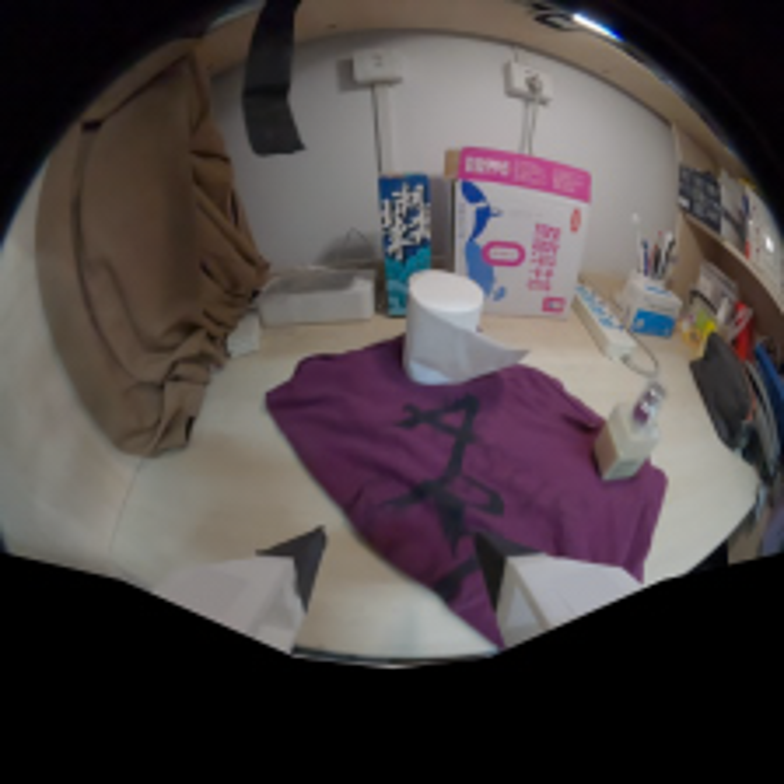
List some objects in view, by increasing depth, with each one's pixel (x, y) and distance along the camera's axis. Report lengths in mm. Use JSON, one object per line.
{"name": "white storage box", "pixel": [537, 596], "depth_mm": 64}
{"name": "pump bottle", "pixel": [628, 439], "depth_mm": 212}
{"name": "purple shirt", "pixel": [418, 470], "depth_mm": 270}
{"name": "white paper towel roll", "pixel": [442, 344], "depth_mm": 308}
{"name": "blue carton", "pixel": [404, 201], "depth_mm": 356}
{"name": "pink and white box", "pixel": [519, 218], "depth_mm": 362}
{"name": "white power strip", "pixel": [603, 327], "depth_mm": 410}
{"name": "white storage box", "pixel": [299, 295], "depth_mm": 460}

